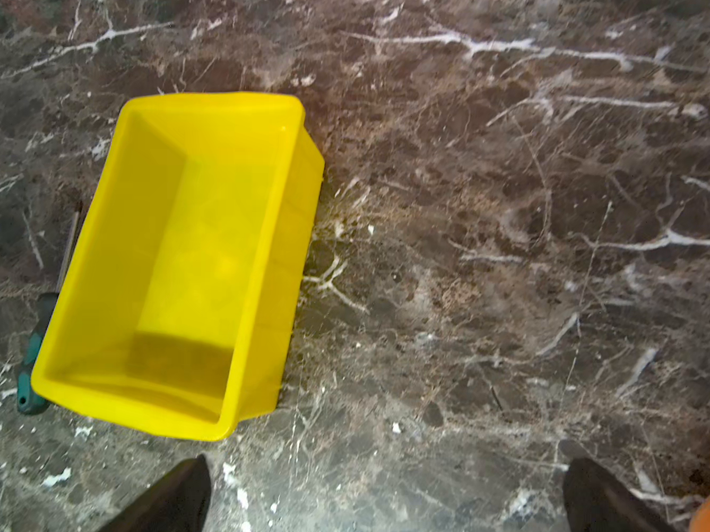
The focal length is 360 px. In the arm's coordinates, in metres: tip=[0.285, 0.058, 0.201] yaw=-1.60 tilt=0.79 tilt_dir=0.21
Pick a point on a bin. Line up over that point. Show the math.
Bin: at (166, 343)
Where the gripper would land: (437, 417)
Gap right in the picture ≈ -0.244 m
Gap up in the picture ≈ 0.056 m
Picture right, in the arm's axes = (cos(yaw), sin(yaw)) = (cos(-1.60), sin(-1.60)) = (-0.029, -1.000)
Picture up, in the arm's axes = (-sin(yaw), cos(yaw)) = (1.000, -0.029)
Move = gap right * picture right + gap up * picture up = -0.244 * (-0.029, -1.000) + 0.056 * (1.000, -0.029) = (0.063, 0.242) m
Goal = tip + move = (0.285, 0.058) + (0.063, 0.242) = (0.348, 0.300) m
Length of the move = sqrt(0.063^2 + 0.242^2) = 0.250 m
Lined up before the move (within 0.02 m)? 0.250 >= 0.02, so no
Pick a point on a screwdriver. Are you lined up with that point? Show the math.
Screwdriver: at (28, 407)
Where the gripper would land: (437, 417)
Gap right in the picture ≈ -0.369 m
Gap up in the picture ≈ 0.004 m
Picture right, in the arm's axes = (cos(yaw), sin(yaw)) = (cos(-1.60), sin(-1.60)) = (-0.029, -1.000)
Picture up, in the arm's axes = (-sin(yaw), cos(yaw)) = (1.000, -0.029)
Move = gap right * picture right + gap up * picture up = -0.369 * (-0.029, -1.000) + 0.004 * (1.000, -0.029) = (0.015, 0.369) m
Goal = tip + move = (0.285, 0.058) + (0.015, 0.369) = (0.300, 0.427) m
Length of the move = sqrt(0.015^2 + 0.369^2) = 0.369 m
Lined up (within 0.02 m)? 0.369 >= 0.02, so no
